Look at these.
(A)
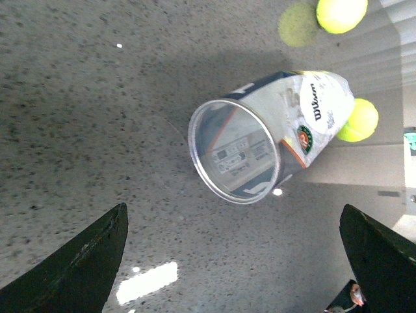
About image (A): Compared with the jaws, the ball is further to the right in the image.
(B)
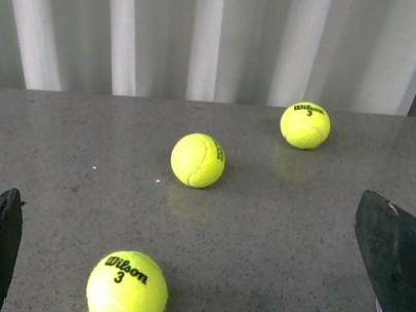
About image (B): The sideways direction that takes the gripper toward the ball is left.
